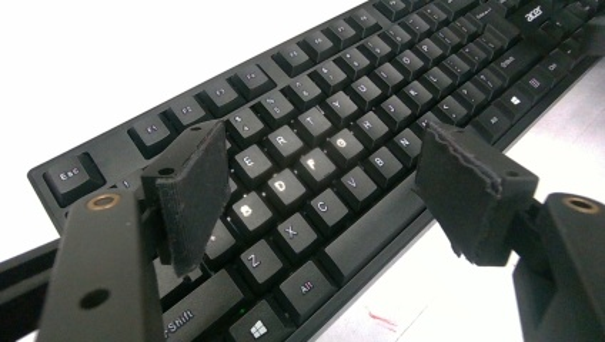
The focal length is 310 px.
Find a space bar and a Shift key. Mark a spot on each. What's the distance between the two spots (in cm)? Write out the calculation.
Space bar: at (373, 231), depth ≈ 13.8 cm
Shift key: at (213, 301), depth ≈ 11.7 cm
Difference across the image ≈ 6.9 cm
Depth difference = 13.8 − 11.7 = 2.1 cm
Total distance = √(difference across the image² + depth difference²) = √(6.9² + 2.1²) = 7.2 cm
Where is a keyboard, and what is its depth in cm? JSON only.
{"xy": [326, 104], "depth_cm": 16.2}
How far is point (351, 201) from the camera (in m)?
0.143
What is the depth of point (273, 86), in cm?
16.6
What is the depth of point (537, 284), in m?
0.064
